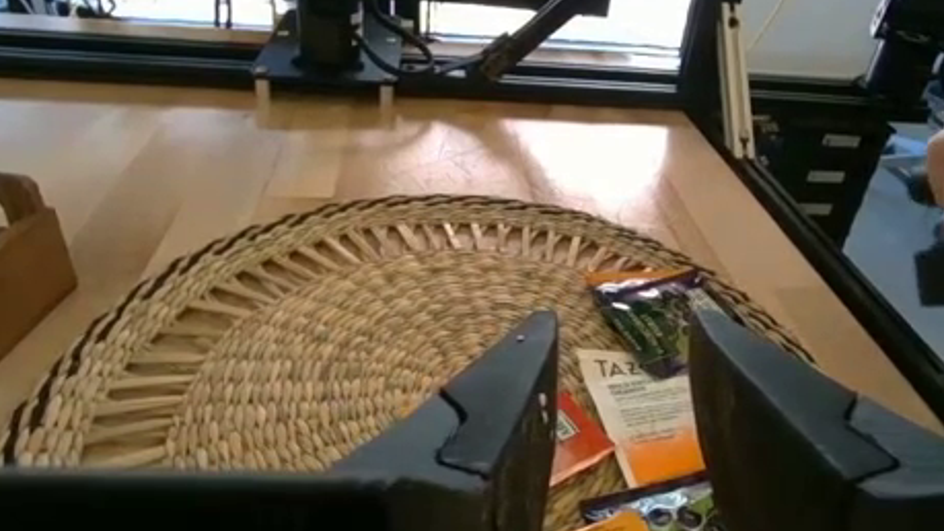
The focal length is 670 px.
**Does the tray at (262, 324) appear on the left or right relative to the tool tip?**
With respect to the fingers, the tray at (262, 324) is located on the left.

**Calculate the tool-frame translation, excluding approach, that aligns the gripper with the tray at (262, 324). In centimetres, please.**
Aligning the claw with the tray at (262, 324) in the tool frame takes 16.0 cm left and 10.7 cm down.

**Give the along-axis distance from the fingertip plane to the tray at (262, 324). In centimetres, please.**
Ignoring sideways offset, the tray at (262, 324) is ahead of the fingertips along the approach axis by 20.3 cm.

